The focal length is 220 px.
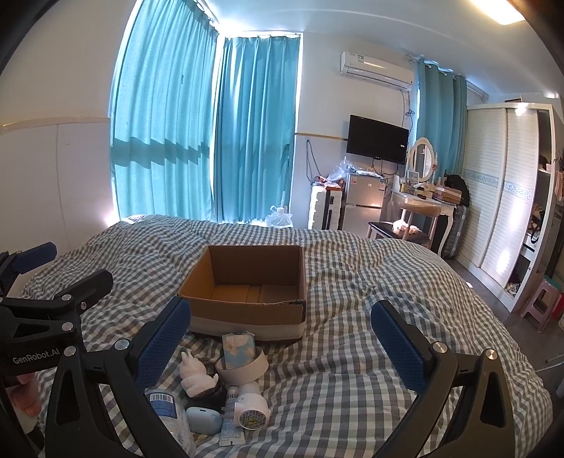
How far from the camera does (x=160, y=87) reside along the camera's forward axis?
106.0 cm

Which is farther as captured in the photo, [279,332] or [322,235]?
[322,235]

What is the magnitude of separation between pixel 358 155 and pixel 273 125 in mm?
1009

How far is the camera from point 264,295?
19.40 inches

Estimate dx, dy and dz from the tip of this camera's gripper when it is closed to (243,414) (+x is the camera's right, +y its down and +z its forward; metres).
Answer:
(-0.046, 0.171, 0.058)

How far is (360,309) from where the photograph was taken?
445mm

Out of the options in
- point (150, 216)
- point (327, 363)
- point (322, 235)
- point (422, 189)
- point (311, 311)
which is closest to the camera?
point (327, 363)

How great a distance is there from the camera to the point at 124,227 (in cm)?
68.1

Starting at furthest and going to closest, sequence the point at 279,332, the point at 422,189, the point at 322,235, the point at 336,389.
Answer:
the point at 422,189, the point at 322,235, the point at 279,332, the point at 336,389

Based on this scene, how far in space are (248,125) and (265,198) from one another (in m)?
0.887

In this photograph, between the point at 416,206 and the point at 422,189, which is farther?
the point at 422,189

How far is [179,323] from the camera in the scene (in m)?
0.088

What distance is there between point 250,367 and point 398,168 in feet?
8.435

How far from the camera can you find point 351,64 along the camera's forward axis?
1686 mm

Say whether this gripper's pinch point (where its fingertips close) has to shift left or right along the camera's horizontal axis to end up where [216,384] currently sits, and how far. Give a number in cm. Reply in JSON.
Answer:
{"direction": "left", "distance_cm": 9.1}

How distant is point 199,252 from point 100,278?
1.829ft

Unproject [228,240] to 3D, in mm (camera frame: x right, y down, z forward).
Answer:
(-181, 13, 726)

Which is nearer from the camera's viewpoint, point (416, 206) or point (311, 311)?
point (311, 311)

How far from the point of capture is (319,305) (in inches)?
18.14

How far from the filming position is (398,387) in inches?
7.46

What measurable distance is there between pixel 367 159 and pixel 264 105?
130.6 centimetres

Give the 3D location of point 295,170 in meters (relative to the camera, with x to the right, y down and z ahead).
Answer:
(0.153, -0.738, 2.340)

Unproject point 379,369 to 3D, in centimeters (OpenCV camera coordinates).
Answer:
(13.6, 18.5, 24.0)

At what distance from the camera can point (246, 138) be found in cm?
227.8

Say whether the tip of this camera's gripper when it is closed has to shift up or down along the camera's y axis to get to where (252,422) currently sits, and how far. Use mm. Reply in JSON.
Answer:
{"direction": "down", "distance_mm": 185}

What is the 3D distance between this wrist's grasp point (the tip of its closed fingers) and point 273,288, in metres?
0.401

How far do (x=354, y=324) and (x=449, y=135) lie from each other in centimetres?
285.3
